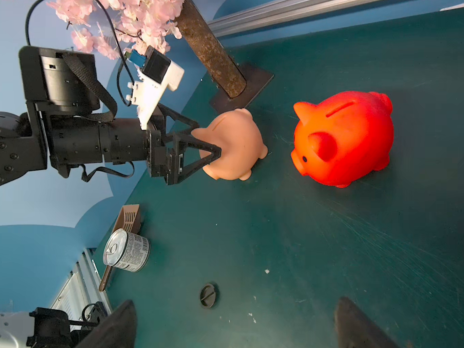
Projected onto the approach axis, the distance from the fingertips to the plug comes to 200mm.
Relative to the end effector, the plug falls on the left.
